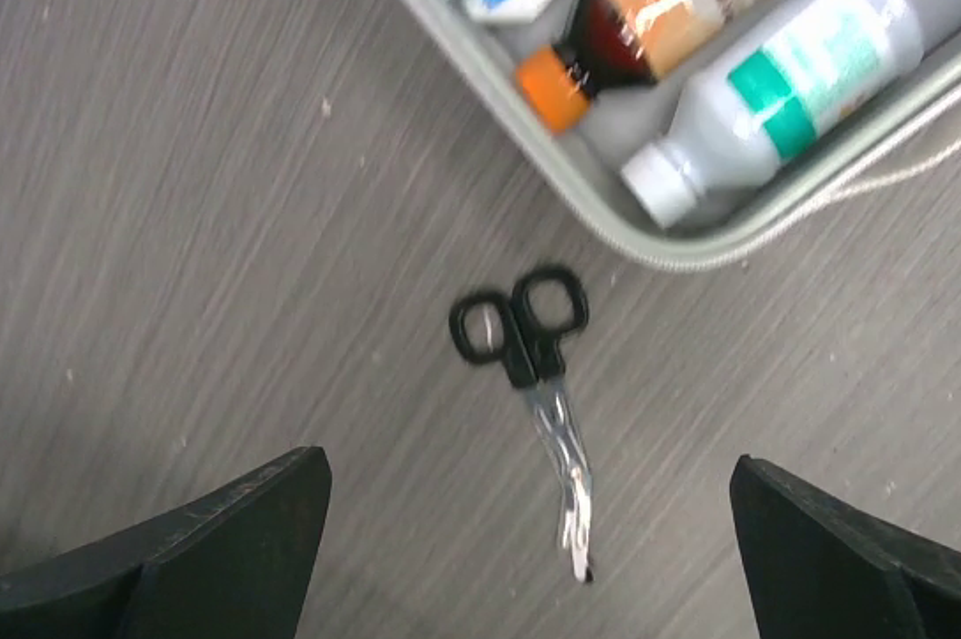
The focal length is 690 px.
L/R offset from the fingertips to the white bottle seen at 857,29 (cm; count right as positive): +10.0
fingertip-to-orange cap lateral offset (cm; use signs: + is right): +0.6
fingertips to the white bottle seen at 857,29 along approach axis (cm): 13.8
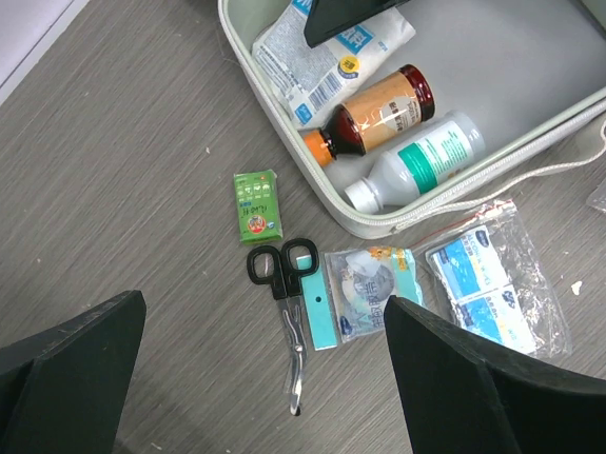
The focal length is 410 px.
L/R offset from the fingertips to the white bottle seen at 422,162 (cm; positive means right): +11.0
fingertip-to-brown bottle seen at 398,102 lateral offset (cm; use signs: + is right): +9.6
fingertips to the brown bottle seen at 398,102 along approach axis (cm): 19.3
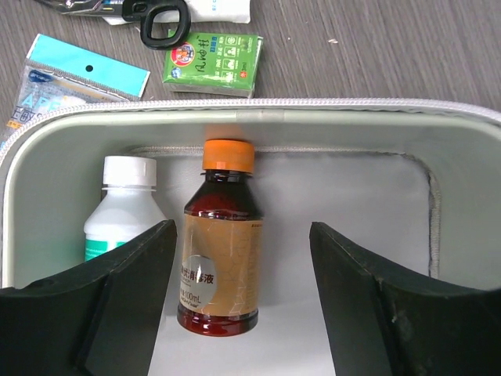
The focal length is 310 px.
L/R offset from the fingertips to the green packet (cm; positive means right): -1.8
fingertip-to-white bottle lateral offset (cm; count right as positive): -6.0
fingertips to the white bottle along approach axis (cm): 1.3
